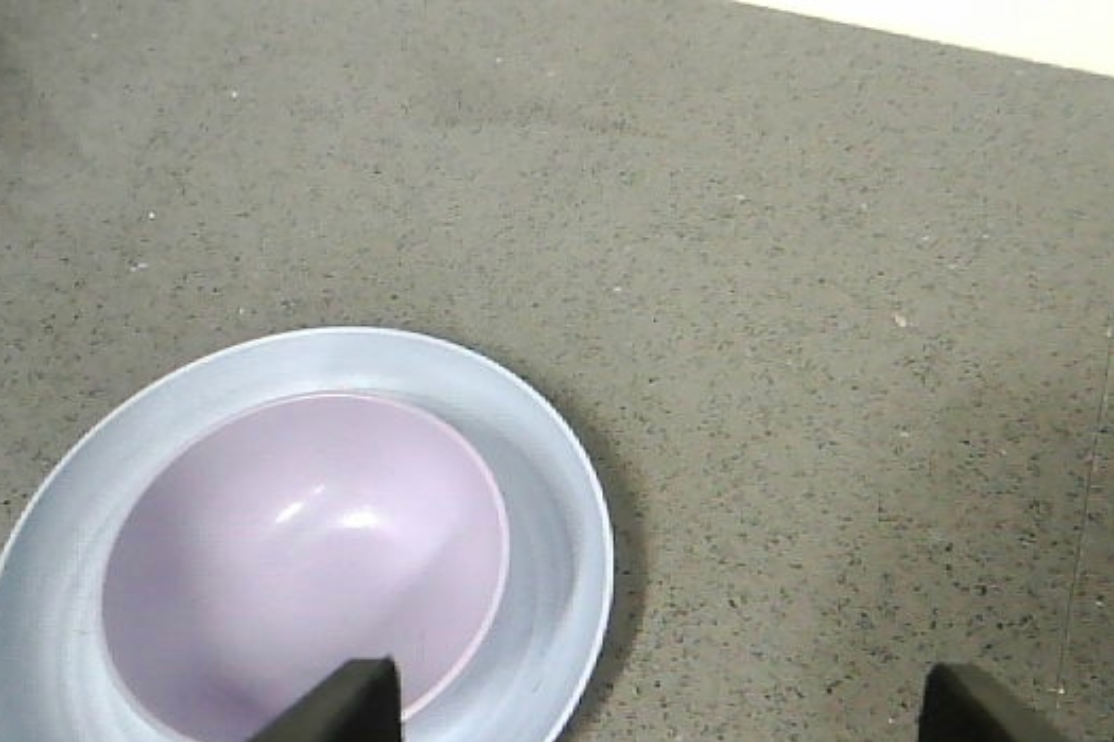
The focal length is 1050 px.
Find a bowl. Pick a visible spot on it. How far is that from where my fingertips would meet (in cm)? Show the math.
Where the fingertips would meet: at (665, 735), depth: about 12.0 cm
Bowl: at (323, 531), depth: about 40.8 cm
Forward = object depth - fingertip depth = 40.8 - 12.0 = 28.8 cm
Right of the fingertips: about -13.2 cm
Down from the fingertips: about -0.8 cm
Total distance = sqrt(forward^2 + right^2 + down^2) = sqrt(28.8^2 + (-13.2)^2 + (-0.8)^2) = 31.7 cm
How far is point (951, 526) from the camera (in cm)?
41.9
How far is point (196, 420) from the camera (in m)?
0.43
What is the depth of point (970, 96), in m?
0.55
